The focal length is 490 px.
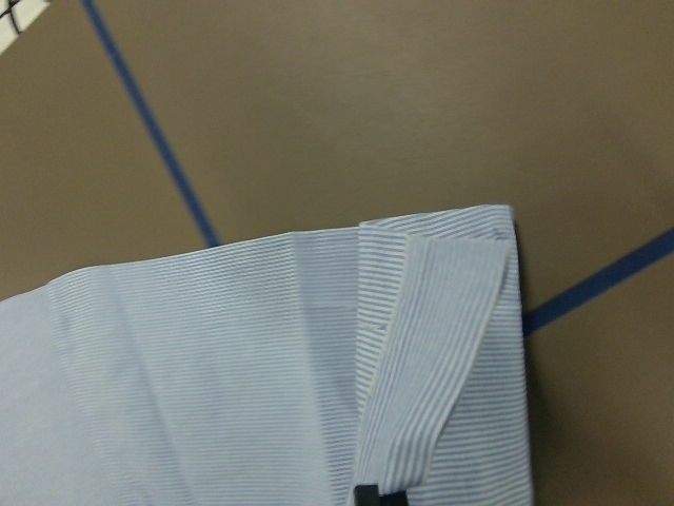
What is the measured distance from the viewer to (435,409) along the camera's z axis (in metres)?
0.200

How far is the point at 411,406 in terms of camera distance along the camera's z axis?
0.201 metres

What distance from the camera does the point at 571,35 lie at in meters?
0.256

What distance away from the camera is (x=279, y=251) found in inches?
11.81

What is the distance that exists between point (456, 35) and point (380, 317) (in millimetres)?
165

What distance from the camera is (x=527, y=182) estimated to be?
257mm

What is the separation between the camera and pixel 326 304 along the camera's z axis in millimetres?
287

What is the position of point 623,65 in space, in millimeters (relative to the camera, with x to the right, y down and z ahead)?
(145, -94, 246)

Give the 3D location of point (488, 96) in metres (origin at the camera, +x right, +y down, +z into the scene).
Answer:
(0.082, -0.085, 0.267)

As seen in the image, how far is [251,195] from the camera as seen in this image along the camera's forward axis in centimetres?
31.3

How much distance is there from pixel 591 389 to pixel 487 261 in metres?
0.079

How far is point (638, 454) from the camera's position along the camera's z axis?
0.229 m

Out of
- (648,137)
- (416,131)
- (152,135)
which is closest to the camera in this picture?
(648,137)

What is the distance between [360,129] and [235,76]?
0.099 metres

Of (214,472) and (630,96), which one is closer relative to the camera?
(630,96)

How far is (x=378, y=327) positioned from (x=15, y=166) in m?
0.329

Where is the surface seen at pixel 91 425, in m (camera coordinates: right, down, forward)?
(-0.173, 0.122, 0.340)

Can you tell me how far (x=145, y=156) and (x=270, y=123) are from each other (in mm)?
98

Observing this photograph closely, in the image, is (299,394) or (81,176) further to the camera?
(81,176)

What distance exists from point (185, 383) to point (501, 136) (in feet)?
0.803

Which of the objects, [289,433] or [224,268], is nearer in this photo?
[289,433]

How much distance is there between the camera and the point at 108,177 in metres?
0.354

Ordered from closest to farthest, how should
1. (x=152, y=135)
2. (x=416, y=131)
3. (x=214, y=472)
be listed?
(x=416, y=131)
(x=214, y=472)
(x=152, y=135)
